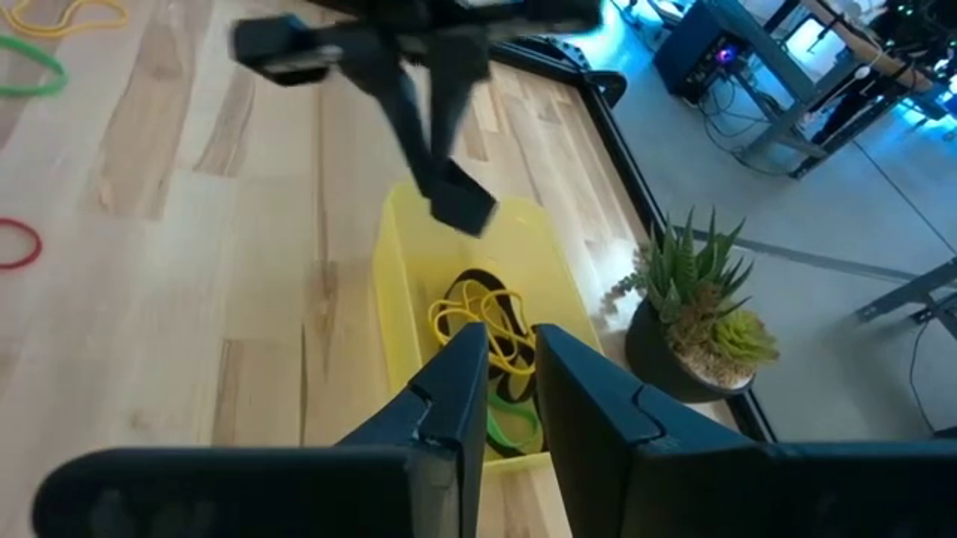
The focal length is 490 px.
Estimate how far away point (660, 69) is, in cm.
337.4
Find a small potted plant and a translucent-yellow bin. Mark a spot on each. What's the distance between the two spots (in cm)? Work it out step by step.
Small potted plant: at (699, 342), depth ≈ 35.1 cm
Translucent-yellow bin: at (423, 254), depth ≈ 37.2 cm
Gap across the image ≈ 21.1 cm
Depth gap = 37.2 − 35.1 = 2.1 cm
Straight-line distance = √(gap across the image² + depth gap²) = √(21.1² + 2.1²) = 21.2 cm
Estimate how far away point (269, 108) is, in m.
0.41
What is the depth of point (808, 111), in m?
2.84
